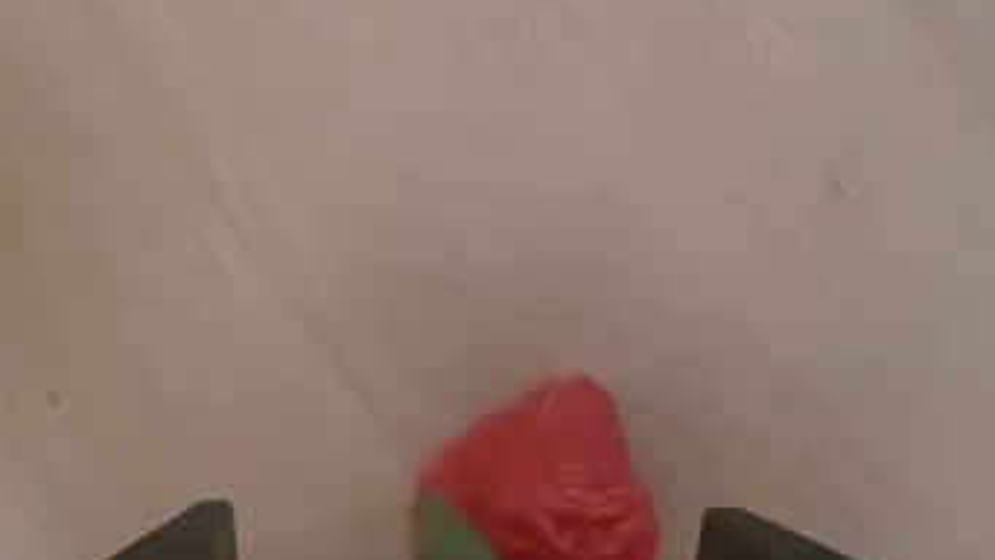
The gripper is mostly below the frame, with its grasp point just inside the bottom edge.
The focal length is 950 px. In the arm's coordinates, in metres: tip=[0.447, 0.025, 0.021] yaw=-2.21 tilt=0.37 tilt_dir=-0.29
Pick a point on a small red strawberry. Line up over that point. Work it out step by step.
Small red strawberry: pixel (541, 508)
Where the gripper would land: (487, 556)
Gap right in the image ≈ 0.006 m
Gap up in the image ≈ 0.006 m
Image right, in the arm's axes = (cos(yaw), sin(yaw)) = (cos(-2.21), sin(-2.21)) = (-0.597, -0.803)
Image up, in the arm's axes = (-sin(yaw), cos(yaw)) = (0.803, -0.597)
Move = gap right × image right + gap up × image up = 0.006 × (-0.597, -0.803) + 0.006 × (0.803, -0.597) = (0.001, -0.008) m
Target = tip + move = (0.447, 0.025) + (0.001, -0.008) = (0.448, 0.017) m
Length of the move = √(0.001² + (-0.008)²) = 0.008 m
Lined up to begin with (within 0.02 m)? 0.008 < 0.02, so yes
